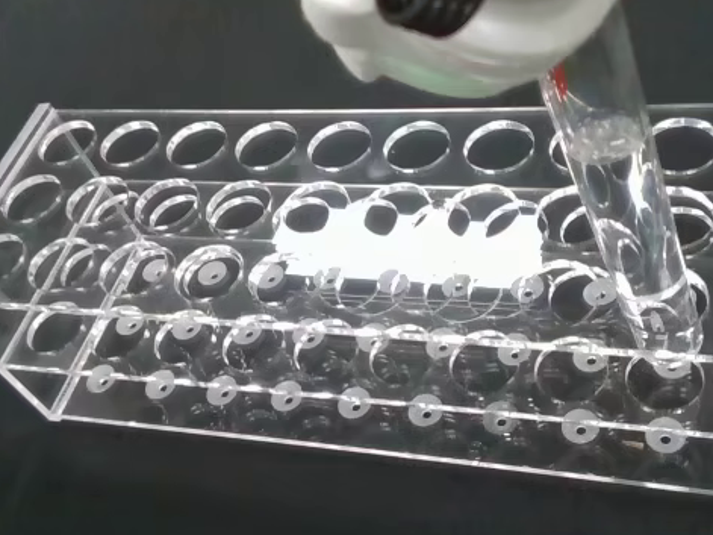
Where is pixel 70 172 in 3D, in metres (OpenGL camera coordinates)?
(-0.089, 0.030, -0.297)

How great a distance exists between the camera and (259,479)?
0.936ft

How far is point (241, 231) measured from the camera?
287 mm

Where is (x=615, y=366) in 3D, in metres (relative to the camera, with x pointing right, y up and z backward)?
(0.078, -0.030, -0.274)

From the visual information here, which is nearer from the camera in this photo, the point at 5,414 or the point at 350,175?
the point at 350,175

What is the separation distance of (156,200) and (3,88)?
205mm

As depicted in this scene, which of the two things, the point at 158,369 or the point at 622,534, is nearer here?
the point at 622,534

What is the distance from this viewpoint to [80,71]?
0.451 meters

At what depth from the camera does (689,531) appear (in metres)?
0.242

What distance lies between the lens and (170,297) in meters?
0.286

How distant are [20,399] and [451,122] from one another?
18.1cm

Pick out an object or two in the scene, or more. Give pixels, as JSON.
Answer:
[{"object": "clear plastic test tube rack", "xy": [414, 299]}]

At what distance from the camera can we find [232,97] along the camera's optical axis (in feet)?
1.346

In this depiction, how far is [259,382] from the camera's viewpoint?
0.991 ft

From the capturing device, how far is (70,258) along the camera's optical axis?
0.950ft

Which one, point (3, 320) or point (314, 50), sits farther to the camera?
point (314, 50)

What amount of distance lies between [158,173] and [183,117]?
0.022 m

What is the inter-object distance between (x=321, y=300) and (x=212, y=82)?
17.3 centimetres
